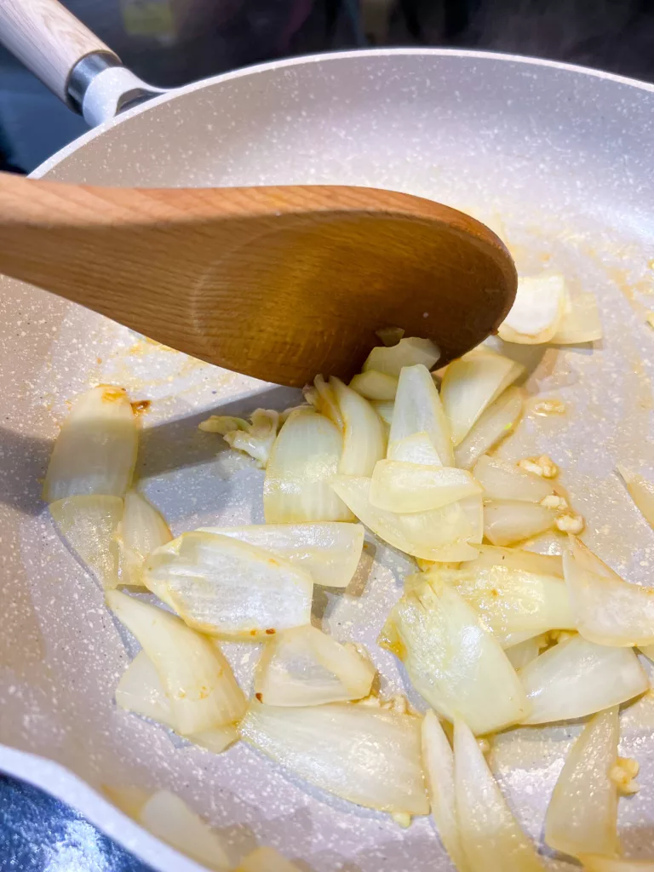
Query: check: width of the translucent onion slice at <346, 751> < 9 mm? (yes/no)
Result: no
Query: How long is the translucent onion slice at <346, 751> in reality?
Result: 45 mm
